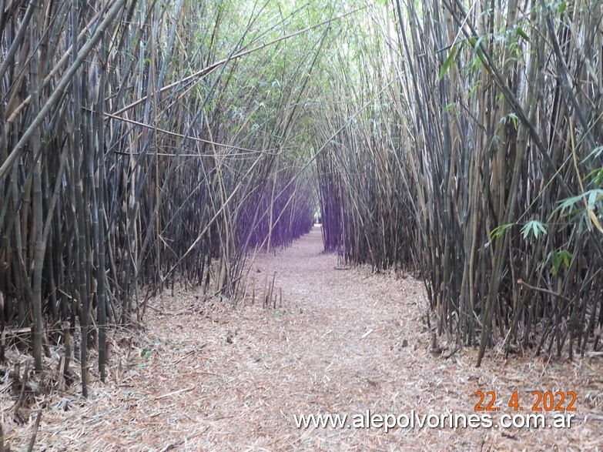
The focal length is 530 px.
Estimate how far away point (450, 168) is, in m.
3.524
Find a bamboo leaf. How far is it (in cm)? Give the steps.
Location: (448, 61)
Edge pixels: (439, 79), (457, 42)
Span in the image = √((457 - 439)² + (79 - 42)²) = 41 px
True span ≈ 19.0 cm
Depth = focal length · true span / span in the image = 530 · 19.0 / 41 = 245.6 cm
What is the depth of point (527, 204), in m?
3.258
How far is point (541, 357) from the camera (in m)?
3.163
